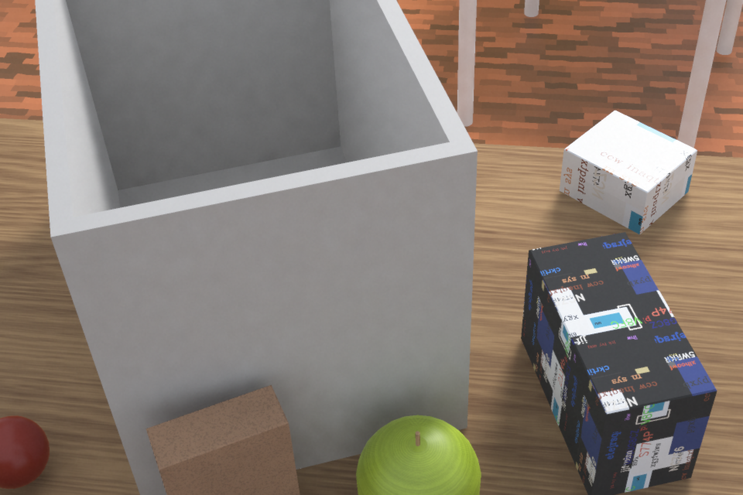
spatial distance the ball @ x=22, y=452 to the box @ x=614, y=365	34.1 cm
camera proximity the box @ x=614, y=365 vs the point at x=89, y=34	The box @ x=614, y=365
the point at x=165, y=462 depth	53.5 cm
the ball @ x=22, y=452 camera range	61.5 cm
the point at x=253, y=52 range from camera	77.7 cm
larger camera distance the point at x=604, y=8 or the point at x=404, y=152	The point at x=604, y=8
camera range to the point at x=293, y=7	76.0 cm
depth to the point at x=337, y=50	77.4 cm
